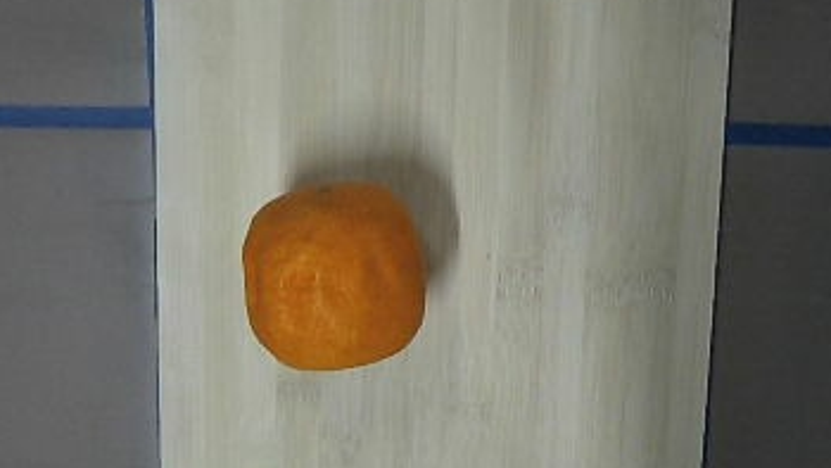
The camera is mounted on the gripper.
What would you say the width of the orange is? Answer in cm.
6.8
What distance separates the orange from the camera? Answer in cm.
40.9
